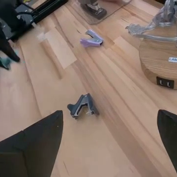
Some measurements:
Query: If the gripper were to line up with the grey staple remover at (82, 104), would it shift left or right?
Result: left
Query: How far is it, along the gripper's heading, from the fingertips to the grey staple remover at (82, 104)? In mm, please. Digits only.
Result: 181
